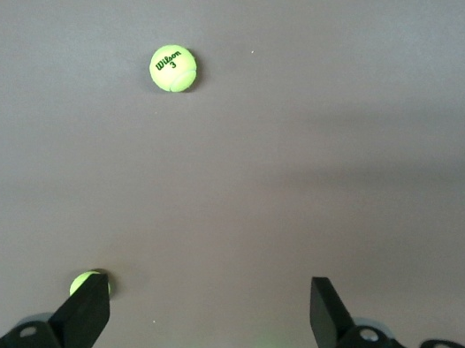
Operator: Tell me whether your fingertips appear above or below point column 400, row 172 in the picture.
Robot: below
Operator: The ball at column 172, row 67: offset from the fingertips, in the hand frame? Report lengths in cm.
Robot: left by 7.4, up by 17.3, forward by 33.7
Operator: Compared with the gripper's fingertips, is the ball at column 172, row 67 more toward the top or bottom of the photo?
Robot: top
